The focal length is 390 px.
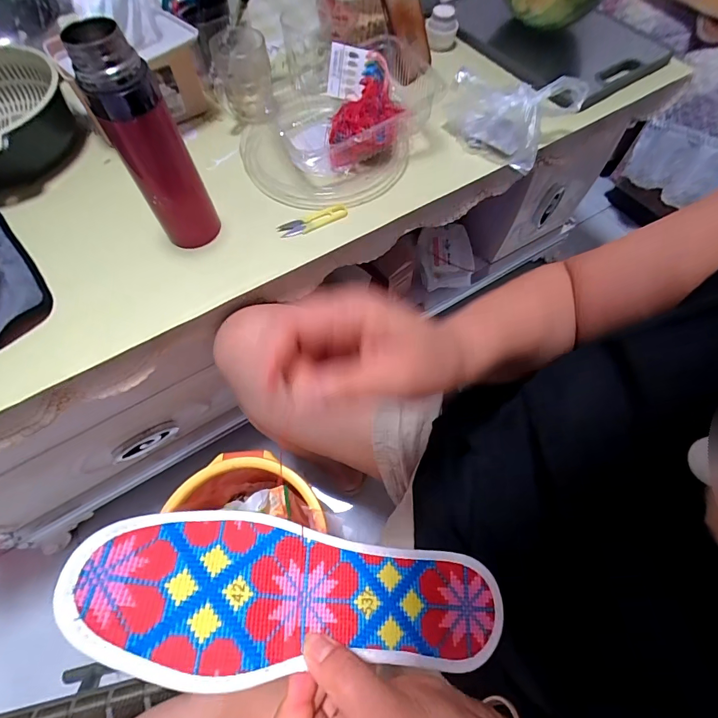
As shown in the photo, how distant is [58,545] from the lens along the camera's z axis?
0.778m

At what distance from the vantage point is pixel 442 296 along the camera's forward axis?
0.893 meters

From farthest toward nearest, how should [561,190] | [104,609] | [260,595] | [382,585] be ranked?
[561,190], [382,585], [260,595], [104,609]

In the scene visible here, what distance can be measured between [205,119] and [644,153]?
3.535ft

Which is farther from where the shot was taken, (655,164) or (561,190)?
(655,164)

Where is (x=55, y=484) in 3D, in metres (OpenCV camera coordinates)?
(-0.490, 0.202, 0.622)

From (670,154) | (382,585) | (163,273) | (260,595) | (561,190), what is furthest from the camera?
(670,154)

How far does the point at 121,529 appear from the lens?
201 millimetres

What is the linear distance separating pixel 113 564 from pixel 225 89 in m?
0.609

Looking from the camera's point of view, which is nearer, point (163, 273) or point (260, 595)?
point (260, 595)

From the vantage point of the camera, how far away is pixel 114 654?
169 mm

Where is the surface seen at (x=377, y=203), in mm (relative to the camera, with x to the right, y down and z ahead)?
(25, -211, 523)

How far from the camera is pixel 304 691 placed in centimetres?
20.1

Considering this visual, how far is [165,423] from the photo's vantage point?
652mm

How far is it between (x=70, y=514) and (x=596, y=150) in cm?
120.2

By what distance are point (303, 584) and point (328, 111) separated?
64.9 centimetres

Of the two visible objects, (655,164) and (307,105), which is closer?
(307,105)

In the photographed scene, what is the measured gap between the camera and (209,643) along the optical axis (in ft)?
0.628

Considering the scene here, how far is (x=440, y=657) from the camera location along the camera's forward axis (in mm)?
236

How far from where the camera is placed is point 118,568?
190mm

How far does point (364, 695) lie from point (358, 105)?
0.631 m

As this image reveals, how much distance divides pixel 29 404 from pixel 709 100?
4.607ft

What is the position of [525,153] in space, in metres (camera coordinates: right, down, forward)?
(0.236, -0.292, 0.548)
